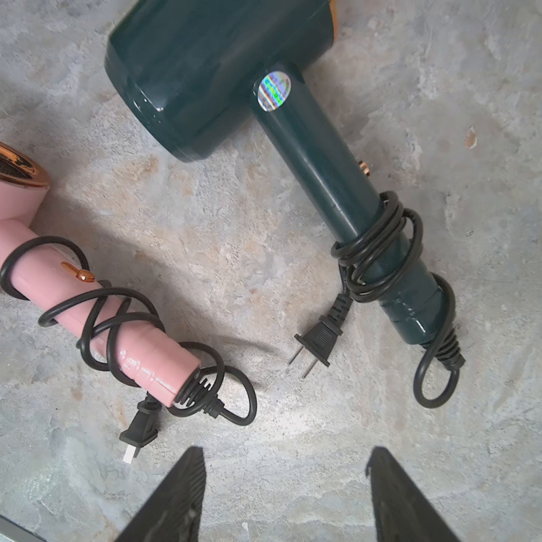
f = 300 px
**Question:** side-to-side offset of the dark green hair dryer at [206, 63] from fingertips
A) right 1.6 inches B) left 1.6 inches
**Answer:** B)

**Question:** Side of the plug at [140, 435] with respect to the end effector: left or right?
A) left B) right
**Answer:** A)

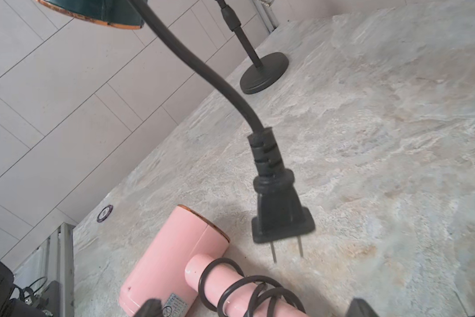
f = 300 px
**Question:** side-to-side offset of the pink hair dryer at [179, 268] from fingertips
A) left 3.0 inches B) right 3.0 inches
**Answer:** A)

